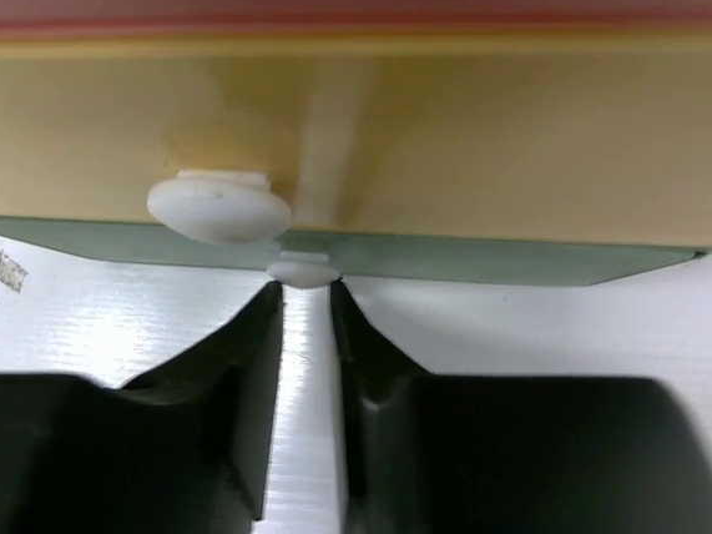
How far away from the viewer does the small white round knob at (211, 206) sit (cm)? About 7.9 cm
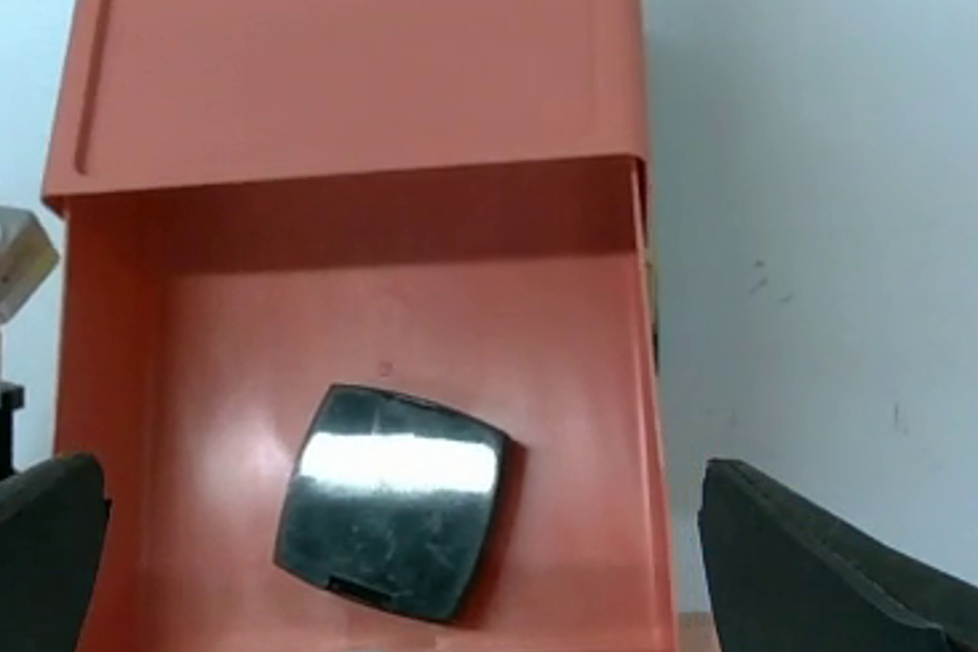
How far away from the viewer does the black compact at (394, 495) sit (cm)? About 32.9 cm
